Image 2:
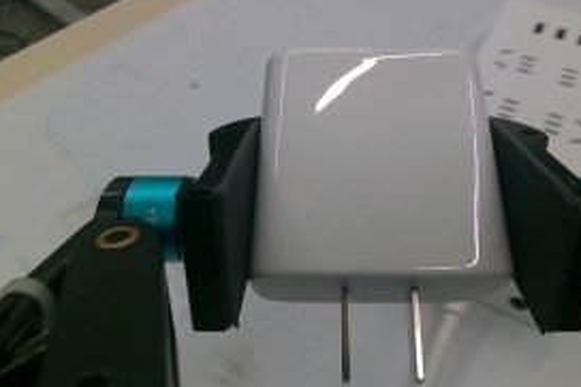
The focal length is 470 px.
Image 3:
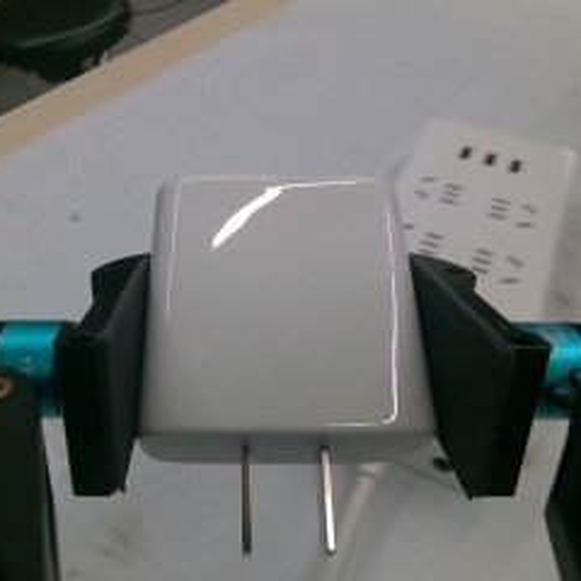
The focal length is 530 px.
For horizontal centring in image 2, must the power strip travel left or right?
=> Left.
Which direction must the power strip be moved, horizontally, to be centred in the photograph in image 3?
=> Left.
